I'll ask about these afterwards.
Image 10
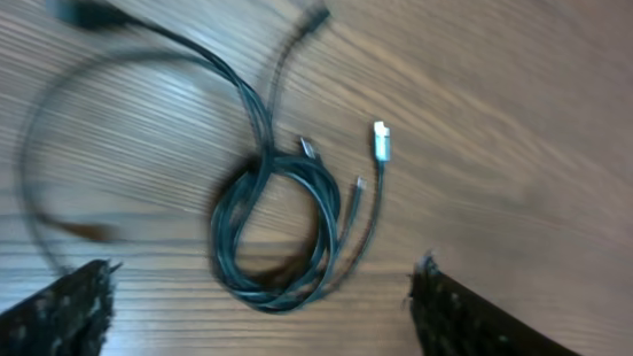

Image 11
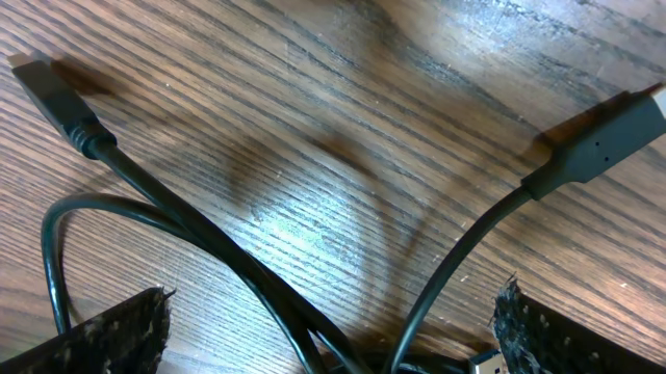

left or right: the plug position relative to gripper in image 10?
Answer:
left
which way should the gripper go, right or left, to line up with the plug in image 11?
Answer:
right
